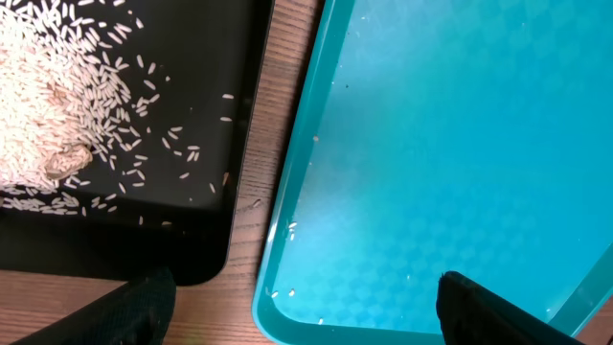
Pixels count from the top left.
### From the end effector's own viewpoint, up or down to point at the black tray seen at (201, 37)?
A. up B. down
A. up

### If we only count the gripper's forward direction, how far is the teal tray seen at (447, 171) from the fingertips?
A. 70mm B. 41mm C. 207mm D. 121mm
D. 121mm

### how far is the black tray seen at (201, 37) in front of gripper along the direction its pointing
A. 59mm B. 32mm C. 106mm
C. 106mm

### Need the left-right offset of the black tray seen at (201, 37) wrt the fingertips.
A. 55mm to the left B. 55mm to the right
A. 55mm to the left

